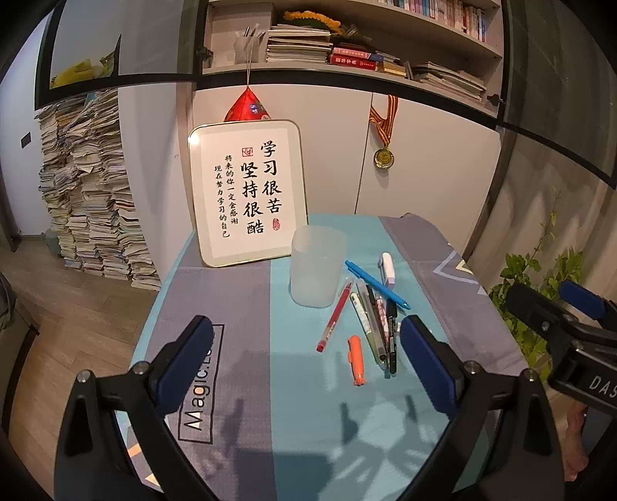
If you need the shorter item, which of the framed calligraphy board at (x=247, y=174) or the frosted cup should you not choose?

The framed calligraphy board

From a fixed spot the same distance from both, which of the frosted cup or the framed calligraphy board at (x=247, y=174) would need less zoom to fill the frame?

The framed calligraphy board

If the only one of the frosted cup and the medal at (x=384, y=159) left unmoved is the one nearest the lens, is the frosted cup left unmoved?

Yes

